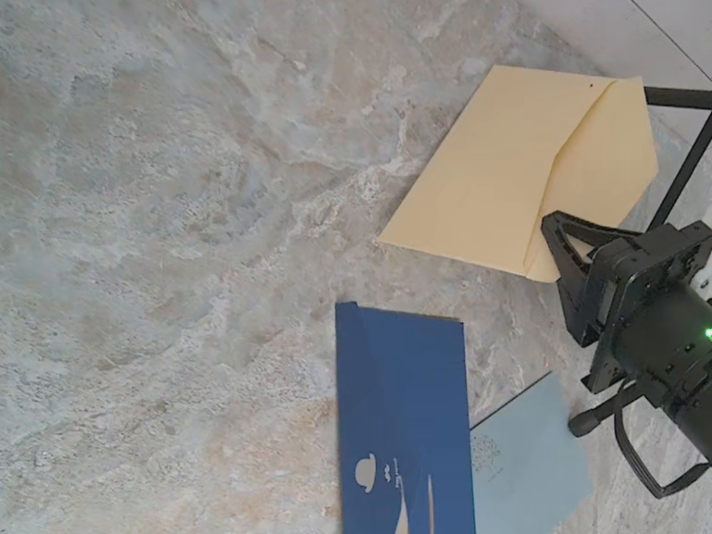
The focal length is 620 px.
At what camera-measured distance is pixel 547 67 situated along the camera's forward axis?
60.6 centimetres

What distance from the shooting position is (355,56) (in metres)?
0.48

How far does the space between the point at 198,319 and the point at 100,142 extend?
100mm

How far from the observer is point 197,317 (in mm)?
377

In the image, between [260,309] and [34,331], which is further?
[260,309]

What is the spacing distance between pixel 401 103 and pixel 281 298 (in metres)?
0.18

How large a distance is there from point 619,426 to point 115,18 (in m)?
0.41

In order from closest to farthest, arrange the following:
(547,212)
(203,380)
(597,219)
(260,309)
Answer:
(203,380), (260,309), (547,212), (597,219)

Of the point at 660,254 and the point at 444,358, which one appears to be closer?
the point at 660,254

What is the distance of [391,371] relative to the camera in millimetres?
431

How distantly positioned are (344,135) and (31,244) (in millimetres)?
208

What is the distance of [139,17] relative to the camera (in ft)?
1.34

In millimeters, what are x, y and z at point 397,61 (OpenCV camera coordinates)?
(35, -138, 506)

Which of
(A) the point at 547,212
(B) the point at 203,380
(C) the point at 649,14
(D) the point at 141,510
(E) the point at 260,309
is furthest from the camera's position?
(C) the point at 649,14

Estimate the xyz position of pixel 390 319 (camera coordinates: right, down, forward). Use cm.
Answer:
(2.5, 3.8, 44.4)

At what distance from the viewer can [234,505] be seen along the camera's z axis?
35.7 centimetres

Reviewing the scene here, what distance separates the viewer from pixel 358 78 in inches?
18.97

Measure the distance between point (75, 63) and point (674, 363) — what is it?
36.2 centimetres

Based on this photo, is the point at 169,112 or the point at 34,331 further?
the point at 169,112

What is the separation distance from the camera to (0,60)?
1.190 ft

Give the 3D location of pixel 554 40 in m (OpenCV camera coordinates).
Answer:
(0.190, -0.193, 0.618)

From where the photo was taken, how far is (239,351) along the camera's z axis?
384 mm

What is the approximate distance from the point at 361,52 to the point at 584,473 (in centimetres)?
36.7
